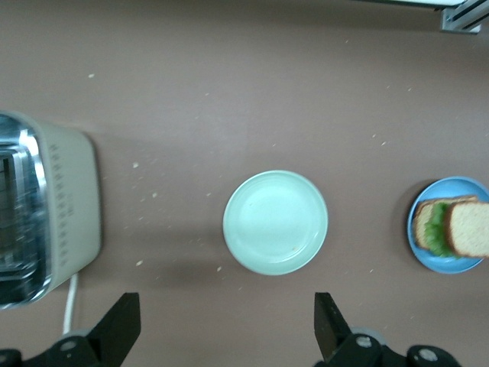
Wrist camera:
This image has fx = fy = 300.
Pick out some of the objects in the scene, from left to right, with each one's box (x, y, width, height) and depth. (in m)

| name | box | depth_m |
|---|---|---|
| white toaster | [0, 111, 101, 198] | 0.373 |
| mint green plate | [223, 171, 106, 104] | 0.573 |
| blue plate | [407, 177, 82, 97] | 0.604 |
| bread slice | [413, 195, 65, 55] | 0.591 |
| green lettuce | [425, 203, 29, 54] | 0.588 |
| bread slice | [444, 202, 45, 56] | 0.554 |

